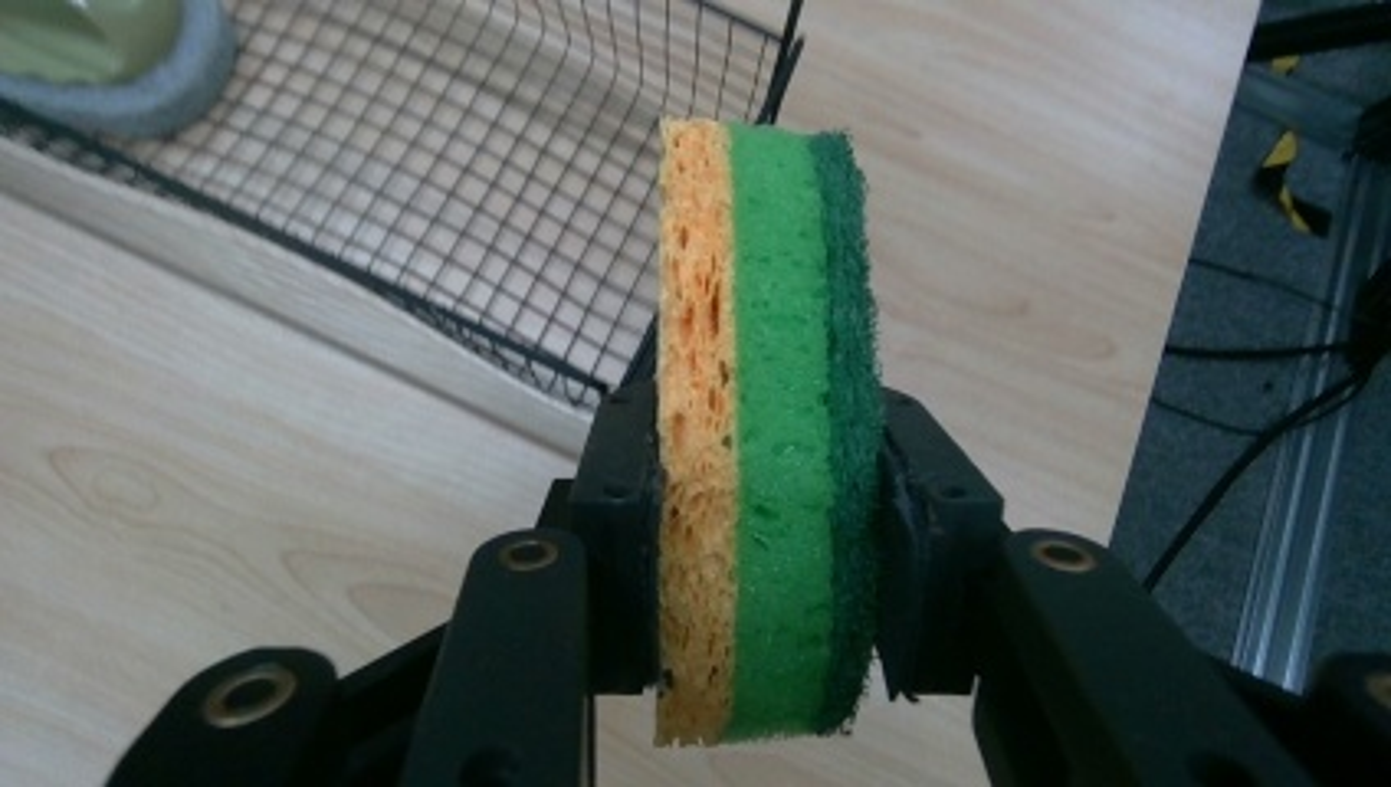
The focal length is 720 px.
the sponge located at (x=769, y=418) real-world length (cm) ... 7.5
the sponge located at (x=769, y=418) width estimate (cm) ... 2.6
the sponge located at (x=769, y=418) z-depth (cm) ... 8.2
